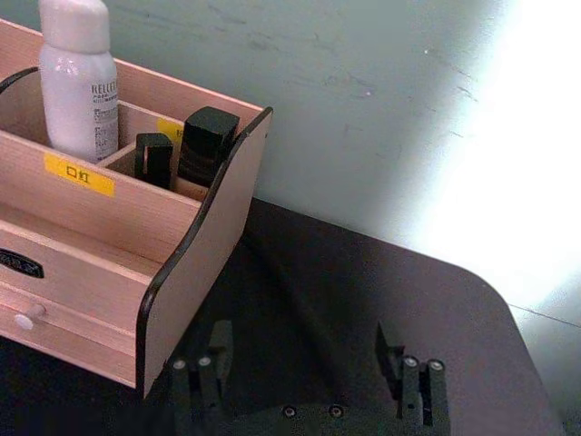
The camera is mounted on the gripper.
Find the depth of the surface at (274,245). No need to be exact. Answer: ~37 cm
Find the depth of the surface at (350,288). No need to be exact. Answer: ~35 cm
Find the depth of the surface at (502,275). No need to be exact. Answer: ~45 cm
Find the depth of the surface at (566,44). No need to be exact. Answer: ~31 cm
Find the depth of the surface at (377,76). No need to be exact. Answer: ~35 cm
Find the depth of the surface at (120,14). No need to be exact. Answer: ~36 cm
